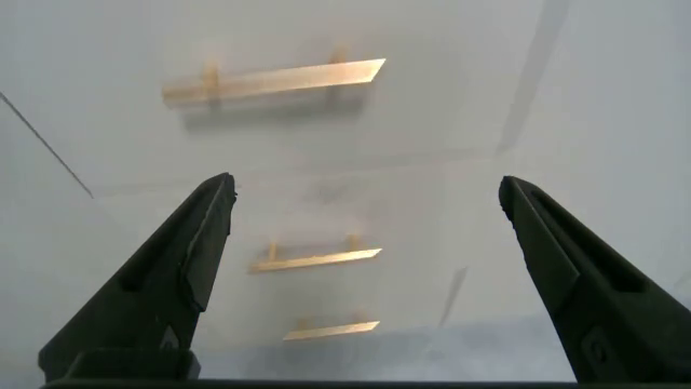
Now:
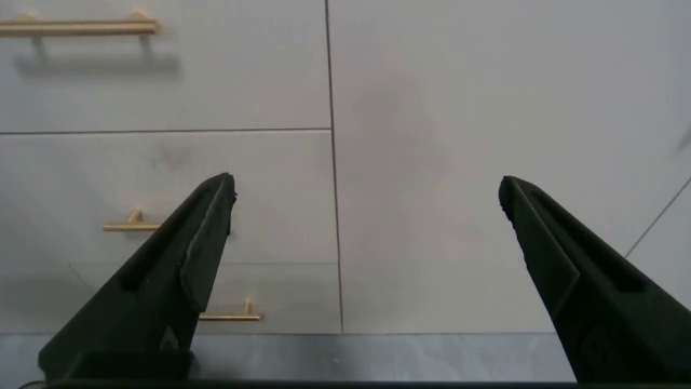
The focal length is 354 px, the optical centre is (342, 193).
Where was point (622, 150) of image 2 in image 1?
out of view
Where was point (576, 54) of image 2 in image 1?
out of view
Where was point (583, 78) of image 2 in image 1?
out of view
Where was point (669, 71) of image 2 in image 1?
out of view
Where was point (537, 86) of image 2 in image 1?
out of view
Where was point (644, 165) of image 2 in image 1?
out of view
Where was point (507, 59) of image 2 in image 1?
out of view
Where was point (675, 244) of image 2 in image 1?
out of view
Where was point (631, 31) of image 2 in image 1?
out of view
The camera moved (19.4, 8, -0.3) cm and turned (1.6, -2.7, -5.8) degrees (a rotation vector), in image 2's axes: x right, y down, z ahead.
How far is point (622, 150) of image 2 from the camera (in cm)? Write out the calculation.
In image 1: out of view, so can't triangulate
Estimated depth: about 34.8 cm
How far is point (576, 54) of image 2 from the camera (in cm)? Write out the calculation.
In image 1: out of view, so can't triangulate
Estimated depth: about 27.6 cm
